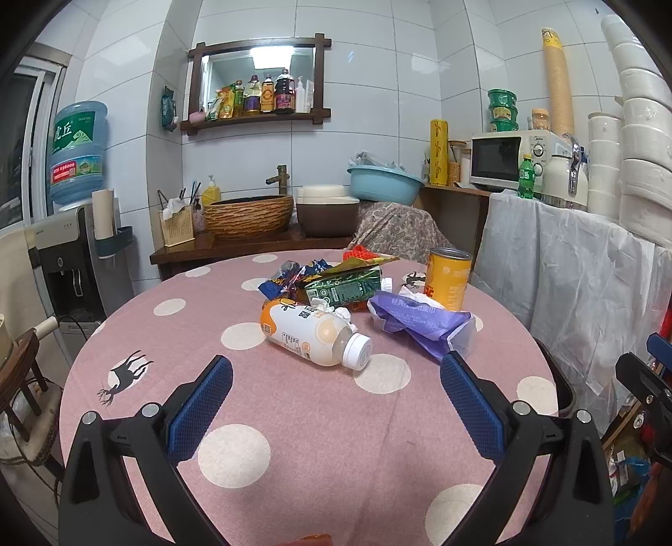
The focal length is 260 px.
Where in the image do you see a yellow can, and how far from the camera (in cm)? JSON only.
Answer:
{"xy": [448, 279], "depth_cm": 33.7}

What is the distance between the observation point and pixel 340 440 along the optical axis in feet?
0.66

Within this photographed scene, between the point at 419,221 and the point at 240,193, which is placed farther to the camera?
the point at 240,193

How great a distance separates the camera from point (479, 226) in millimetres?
1101

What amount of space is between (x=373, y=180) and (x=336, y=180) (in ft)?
1.20

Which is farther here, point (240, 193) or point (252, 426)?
point (240, 193)

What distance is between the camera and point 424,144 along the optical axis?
1295 mm

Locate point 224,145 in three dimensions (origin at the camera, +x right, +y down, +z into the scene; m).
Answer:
(-0.574, -0.696, 1.094)

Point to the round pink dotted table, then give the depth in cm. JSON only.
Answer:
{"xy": [294, 420], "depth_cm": 22.2}

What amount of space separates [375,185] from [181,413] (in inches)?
40.90

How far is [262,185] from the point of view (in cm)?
121.5

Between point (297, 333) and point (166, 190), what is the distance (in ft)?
3.49

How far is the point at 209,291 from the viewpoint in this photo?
49.2 centimetres

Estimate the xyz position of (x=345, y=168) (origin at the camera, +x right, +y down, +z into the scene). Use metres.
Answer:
(0.040, -0.603, 1.271)

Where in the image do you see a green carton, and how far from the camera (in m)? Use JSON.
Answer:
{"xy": [345, 288], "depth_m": 0.390}

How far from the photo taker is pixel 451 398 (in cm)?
9.6

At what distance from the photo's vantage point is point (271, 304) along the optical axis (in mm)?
320

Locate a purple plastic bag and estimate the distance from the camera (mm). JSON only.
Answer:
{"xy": [420, 321], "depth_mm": 291}

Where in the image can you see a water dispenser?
(76, 235)

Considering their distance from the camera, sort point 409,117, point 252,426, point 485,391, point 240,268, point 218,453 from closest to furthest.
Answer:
point 485,391 → point 218,453 → point 252,426 → point 240,268 → point 409,117

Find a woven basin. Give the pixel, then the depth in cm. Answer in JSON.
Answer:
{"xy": [250, 216], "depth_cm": 87.0}

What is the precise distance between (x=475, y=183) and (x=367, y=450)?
1.19m

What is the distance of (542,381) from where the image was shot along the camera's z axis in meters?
0.24
